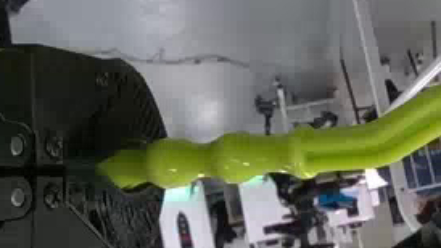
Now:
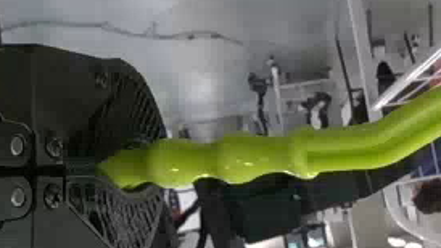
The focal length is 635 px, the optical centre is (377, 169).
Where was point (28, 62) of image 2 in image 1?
on the gripper
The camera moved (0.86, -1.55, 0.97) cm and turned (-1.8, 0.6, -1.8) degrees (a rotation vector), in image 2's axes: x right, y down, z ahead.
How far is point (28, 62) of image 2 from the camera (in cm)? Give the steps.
Same point in image 1: it moves with the camera, so can't triangulate
Depth ~ 14.3 cm
